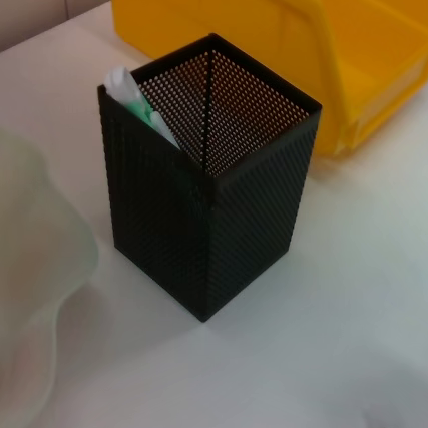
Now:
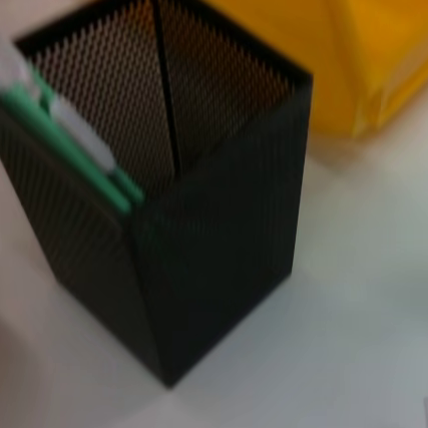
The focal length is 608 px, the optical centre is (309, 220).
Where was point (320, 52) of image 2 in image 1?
[314, 94]
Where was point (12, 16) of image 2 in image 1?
[68, 54]
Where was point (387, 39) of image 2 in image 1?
[357, 88]
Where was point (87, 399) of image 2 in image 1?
[144, 328]
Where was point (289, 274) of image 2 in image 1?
[286, 252]
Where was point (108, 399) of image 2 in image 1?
[159, 329]
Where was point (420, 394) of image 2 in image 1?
[379, 334]
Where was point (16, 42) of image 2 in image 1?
[131, 74]
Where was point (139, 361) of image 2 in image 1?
[180, 305]
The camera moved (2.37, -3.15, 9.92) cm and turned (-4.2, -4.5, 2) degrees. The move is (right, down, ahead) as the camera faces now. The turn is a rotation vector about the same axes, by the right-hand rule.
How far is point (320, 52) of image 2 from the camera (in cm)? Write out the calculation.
Match in image 1: (314, 94)
Lens distortion: small
With the camera's turn undone = (314, 94) rotated by (4.2, 4.5, -2) degrees = (357, 45)
Parallax in x = 357 - 320 = 37 px
Pixels from centre = 357 - 309 = 48 px
Depth = (focal length * move right - pixels from centre * move ahead) / parallax = (608 * 2.37 - 48 * 9.92) / 37 = (1440.96 - 476.16) / 37 = 964.8 / 37 = 26.1 cm
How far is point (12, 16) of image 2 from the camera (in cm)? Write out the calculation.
Match in image 1: (68, 54)
Lens distortion: small
With the camera's turn undone = (68, 54) rotated by (4.2, 4.5, -2) degrees = (111, 18)
Parallax in x = 111 - 12 = 99 px
Pixels from centre = 111 - 309 = -198 px
Depth = (focal length * move right - pixels from centre * move ahead) / parallax = (608 * 2.37 - (-198) * 9.92) / 99 = (1440.96 - (-1964.16)) / 99 = 3405.12 / 99 = 34.4 cm
